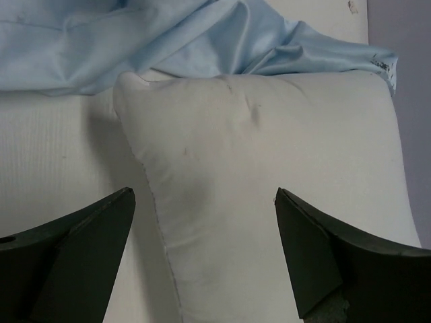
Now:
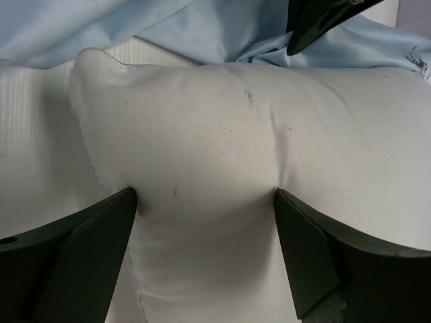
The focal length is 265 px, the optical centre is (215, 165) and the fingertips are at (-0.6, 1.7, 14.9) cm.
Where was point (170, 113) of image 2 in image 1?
[178, 104]
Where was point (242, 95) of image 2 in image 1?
[224, 88]
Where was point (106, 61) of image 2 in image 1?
[136, 78]
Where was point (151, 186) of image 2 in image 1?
[168, 150]
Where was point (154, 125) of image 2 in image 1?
[168, 112]
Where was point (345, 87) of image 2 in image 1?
[305, 82]
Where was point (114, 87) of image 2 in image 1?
[142, 90]
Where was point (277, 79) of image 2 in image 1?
[251, 79]
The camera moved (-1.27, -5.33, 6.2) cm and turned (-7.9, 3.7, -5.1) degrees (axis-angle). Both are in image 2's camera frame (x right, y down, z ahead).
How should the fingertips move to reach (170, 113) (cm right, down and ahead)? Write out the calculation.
In image 1: (178, 104)
Lens distortion: small
With the camera's turn undone = (178, 104) rotated by (7.9, -3.7, 5.1) degrees = (166, 59)
Shift in y = 59 - 113 = -54 px
Pixels from centre = 59 - 165 = -106 px
Depth = (focal length × move down - pixels from centre × move ahead) / shift = (265 × (-5.33) - (-106) × 6.2) / (-54) = (-1412.45 - (-657.2)) / (-54) = -755.25 / (-54) = 14.0 cm
Right of the camera = (x - centre x) × depth / focal length = (170 - 215) × 14.0 / 265 = -2.4 cm
Down from the camera = (y - centre y) × depth / focal length = (113 - 165) × 14.0 / 265 = -2.7 cm
Offset = (right, down, depth) - fingertips = (-2.4, -2.7, 14.0) - (-0.6, 1.7, 14.9) = (-1.8, -4.4, -0.9) cm
Between the fingers? no
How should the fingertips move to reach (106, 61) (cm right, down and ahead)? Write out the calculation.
In image 1: (136, 78)
Lens distortion: small
With the camera's turn undone = (136, 78) rotated by (7.9, -3.7, 5.1) degrees = (122, 25)
Shift in y = 25 - 61 = -36 px
Pixels from centre = 25 - 165 = -140 px
Depth = (focal length × move down - pixels from centre × move ahead) / shift = (265 × (-5.33) - (-140) × 6.2) / (-36) = (-1412.45 - (-868)) / (-36) = -544.45 / (-36) = 15.1 cm
Right of the camera = (x - centre x) × depth / focal length = (106 - 215) × 15.1 / 265 = -6.2 cm
Down from the camera = (y - centre y) × depth / focal length = (61 - 165) × 15.1 / 265 = -5.9 cm
Offset = (right, down, depth) - fingertips = (-6.2, -5.9, 15.1) - (-0.6, 1.7, 14.9) = (-5.6, -7.6, 0.2) cm
Between the fingers? no
